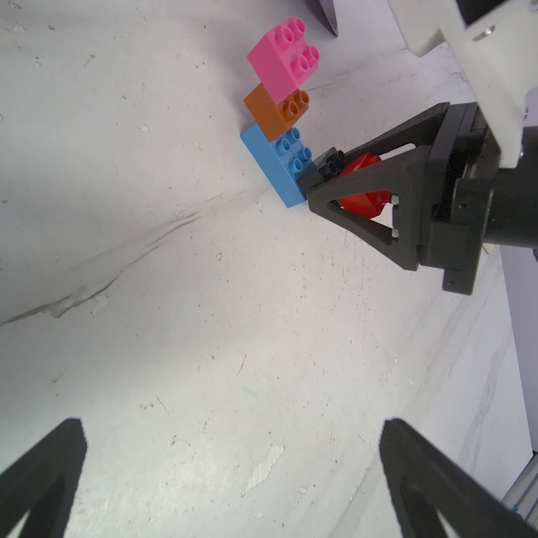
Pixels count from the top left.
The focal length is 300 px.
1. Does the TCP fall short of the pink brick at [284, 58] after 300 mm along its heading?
No
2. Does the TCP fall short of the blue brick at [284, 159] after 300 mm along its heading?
No
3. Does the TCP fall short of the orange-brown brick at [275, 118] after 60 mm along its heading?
Yes
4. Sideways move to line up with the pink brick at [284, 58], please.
Right 2.7 cm
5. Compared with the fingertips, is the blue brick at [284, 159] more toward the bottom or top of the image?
Top
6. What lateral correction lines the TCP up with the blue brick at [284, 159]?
Right 3.3 cm
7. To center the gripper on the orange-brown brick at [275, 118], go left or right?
Right
